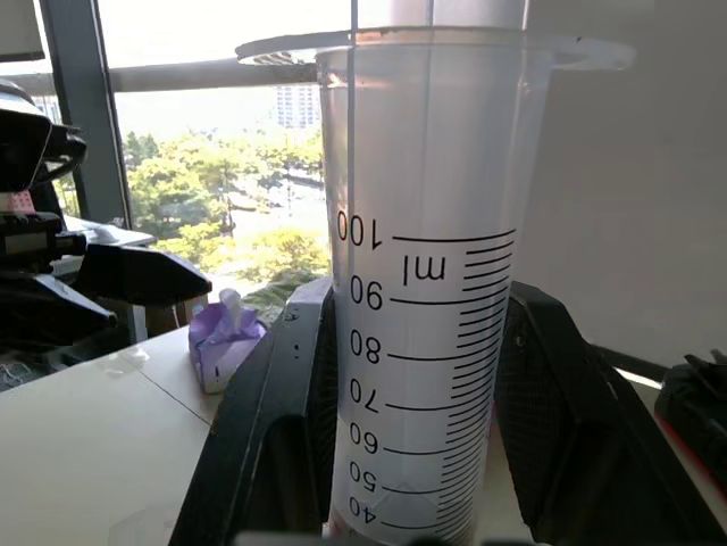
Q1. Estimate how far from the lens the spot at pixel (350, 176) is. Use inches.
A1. Depth: 2.7 in.

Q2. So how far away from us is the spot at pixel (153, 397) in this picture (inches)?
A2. Approximately 19.3 in.

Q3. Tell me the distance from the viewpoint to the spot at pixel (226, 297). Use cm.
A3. 51.6 cm from the camera.

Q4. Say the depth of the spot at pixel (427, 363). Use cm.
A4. The depth is 7.5 cm.

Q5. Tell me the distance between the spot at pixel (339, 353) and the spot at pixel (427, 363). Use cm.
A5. About 1.8 cm, straight-line.

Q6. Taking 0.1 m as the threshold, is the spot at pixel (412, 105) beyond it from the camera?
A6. No

